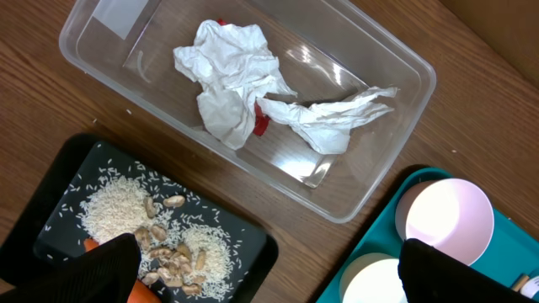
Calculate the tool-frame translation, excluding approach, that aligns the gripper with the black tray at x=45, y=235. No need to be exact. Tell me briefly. Move 0.27 m left and 0.16 m down.
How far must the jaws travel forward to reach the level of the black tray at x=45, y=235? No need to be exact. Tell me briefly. Around 0.18 m forward.
